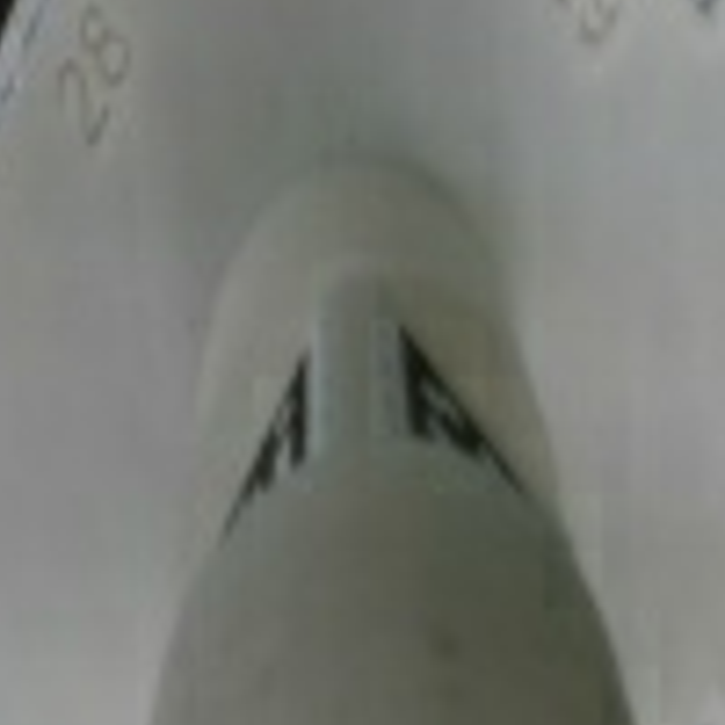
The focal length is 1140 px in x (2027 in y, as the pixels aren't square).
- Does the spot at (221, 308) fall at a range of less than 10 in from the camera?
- yep
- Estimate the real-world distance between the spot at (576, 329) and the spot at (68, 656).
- 2.8 in
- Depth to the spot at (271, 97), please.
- 5.6 in
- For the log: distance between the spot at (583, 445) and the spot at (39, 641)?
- 2.9 in
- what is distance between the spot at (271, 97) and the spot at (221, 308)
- 0.6 in
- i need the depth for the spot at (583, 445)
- 5.9 in
